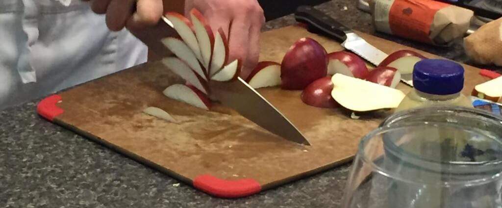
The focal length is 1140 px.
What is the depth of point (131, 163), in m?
1.072
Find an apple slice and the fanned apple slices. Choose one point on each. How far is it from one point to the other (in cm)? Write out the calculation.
Apple slice: pixel (363, 94), depth ≈ 117.2 cm
Fanned apple slices: pixel (197, 58), depth ≈ 118.9 cm
Gap in the image plane ≈ 17.5 cm
Depth gap = 118.9 - 117.2 = 1.7 cm
Straight-line distance = sqrt(gap in the image plane^2 + depth gap^2) = sqrt(17.5^2 + 1.7^2) = 17.6 cm
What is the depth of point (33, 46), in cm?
131.5
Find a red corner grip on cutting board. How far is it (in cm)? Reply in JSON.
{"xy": [227, 186], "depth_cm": 101.3}
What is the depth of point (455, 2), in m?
1.374
